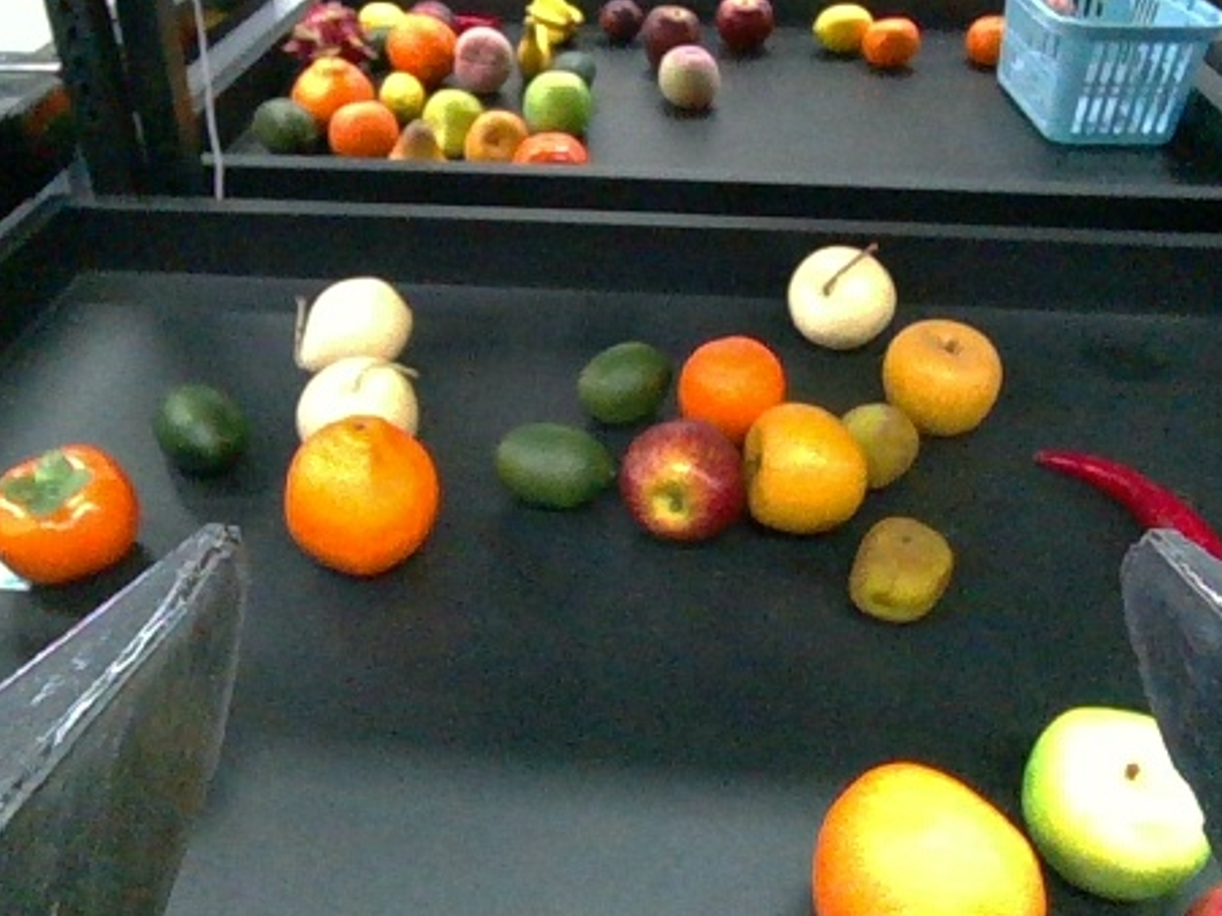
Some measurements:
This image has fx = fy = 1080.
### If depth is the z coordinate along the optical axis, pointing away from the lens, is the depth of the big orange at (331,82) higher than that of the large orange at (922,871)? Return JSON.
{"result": "yes"}

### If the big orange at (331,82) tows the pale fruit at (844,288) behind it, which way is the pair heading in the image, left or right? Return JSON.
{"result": "left"}

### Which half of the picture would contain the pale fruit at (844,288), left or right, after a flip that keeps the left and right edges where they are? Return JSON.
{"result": "right"}

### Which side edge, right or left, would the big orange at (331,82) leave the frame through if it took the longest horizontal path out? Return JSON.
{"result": "right"}

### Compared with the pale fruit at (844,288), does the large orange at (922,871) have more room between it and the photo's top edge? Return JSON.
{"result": "yes"}

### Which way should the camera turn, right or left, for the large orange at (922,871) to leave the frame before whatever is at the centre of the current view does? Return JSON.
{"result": "left"}

